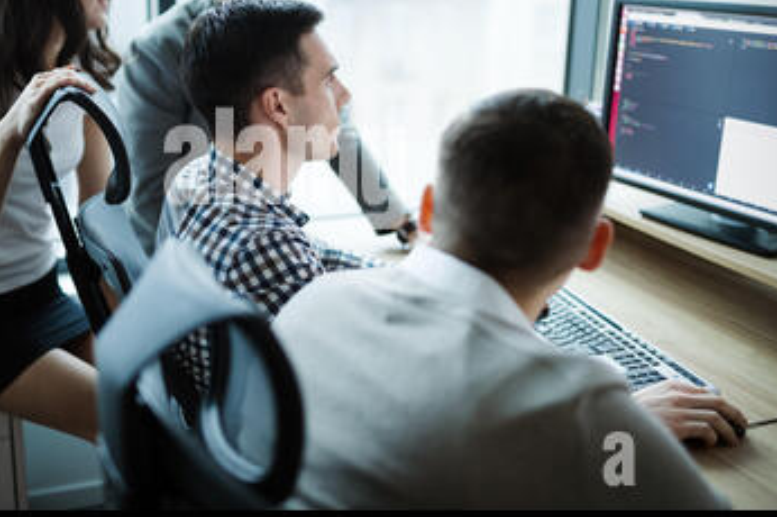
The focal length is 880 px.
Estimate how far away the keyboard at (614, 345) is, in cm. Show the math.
Endpoints: (560, 289), (710, 388)
Real span ≈ 29.1 cm
Span in pixels = sqrt((710 - 560)^2 + (388 - 289)^2) = 180 px
Depth = focal length * real span / span in pixels = 880 * 29.1 / 180 = 142.3 cm
